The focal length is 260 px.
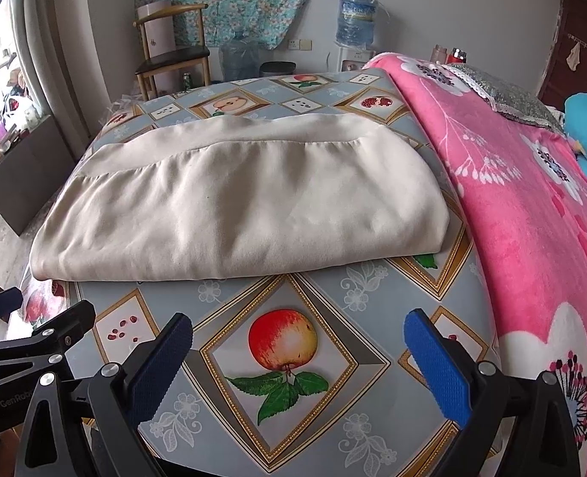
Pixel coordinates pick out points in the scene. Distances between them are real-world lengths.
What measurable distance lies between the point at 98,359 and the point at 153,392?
0.18 metres

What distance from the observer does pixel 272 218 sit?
0.24 m

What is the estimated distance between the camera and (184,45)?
1394mm

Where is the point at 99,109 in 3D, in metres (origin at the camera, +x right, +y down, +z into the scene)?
(-1.251, -0.836, 1.197)

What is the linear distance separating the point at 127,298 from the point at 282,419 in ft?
0.59

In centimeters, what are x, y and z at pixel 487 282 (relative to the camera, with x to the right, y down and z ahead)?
(22.6, 5.0, 24.2)

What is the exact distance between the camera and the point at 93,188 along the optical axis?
0.907 ft

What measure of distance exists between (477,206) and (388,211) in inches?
6.48

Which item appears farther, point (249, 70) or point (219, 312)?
point (249, 70)

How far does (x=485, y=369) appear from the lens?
0.198 ft

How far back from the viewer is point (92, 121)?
1.25 meters

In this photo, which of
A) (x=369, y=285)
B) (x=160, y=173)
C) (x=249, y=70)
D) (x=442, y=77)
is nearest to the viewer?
(x=369, y=285)

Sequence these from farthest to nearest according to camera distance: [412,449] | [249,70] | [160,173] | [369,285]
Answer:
[249,70] → [160,173] → [369,285] → [412,449]

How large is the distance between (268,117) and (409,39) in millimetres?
1851

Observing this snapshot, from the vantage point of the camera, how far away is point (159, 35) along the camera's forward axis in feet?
3.81

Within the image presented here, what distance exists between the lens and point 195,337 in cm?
20.0

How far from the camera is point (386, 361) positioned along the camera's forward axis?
0.19m

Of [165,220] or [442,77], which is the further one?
[442,77]

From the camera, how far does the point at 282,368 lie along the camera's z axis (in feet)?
0.61

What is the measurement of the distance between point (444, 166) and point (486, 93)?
44.5cm

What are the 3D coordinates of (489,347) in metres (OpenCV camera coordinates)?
(0.180, 0.099, 0.176)

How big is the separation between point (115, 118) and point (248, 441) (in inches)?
26.74

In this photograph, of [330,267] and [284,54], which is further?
[284,54]
